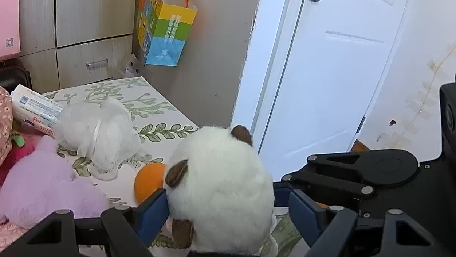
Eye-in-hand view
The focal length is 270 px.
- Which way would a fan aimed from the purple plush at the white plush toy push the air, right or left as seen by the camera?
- Right.
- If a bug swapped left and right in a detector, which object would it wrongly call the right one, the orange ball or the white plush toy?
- The orange ball.
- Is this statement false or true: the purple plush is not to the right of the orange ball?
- True.
